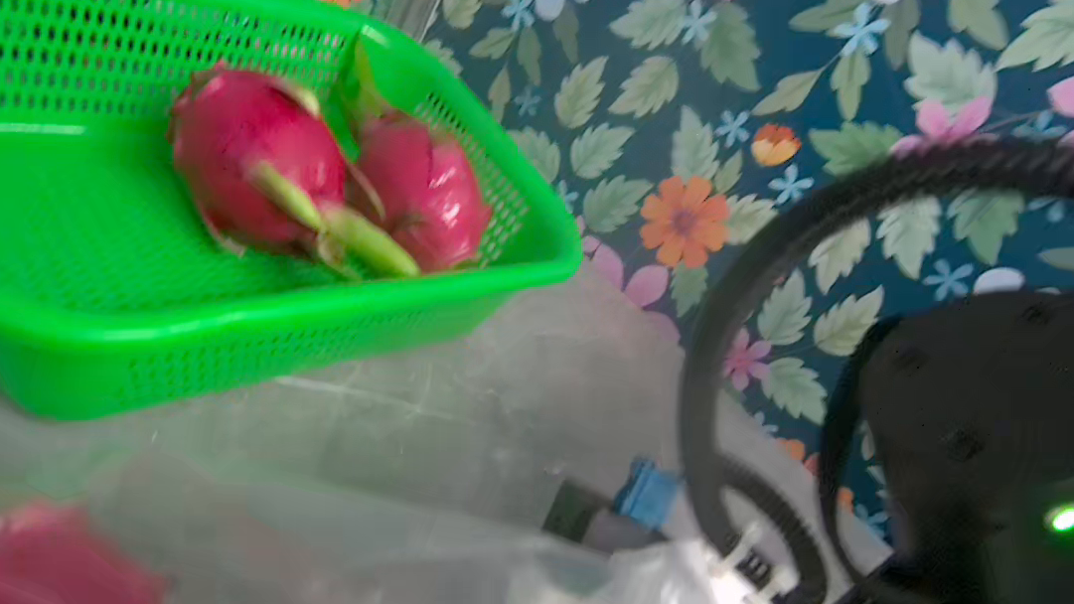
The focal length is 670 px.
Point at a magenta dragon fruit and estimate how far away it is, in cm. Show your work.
Position in the image: (253, 146)
Endpoints: (212, 232), (342, 153)
Size in the image = sqrt((342 - 212)^2 + (232 - 153)^2) = 152 px
True size ≈ 9.0 cm
Depth = focal length * true size / size in the image = 670 * 9.0 / 152 = 39.7 cm
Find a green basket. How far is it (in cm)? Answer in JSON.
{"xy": [34, 43], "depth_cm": 37.6}
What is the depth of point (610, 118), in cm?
68.9
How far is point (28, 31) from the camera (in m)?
0.371
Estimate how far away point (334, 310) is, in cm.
30.1
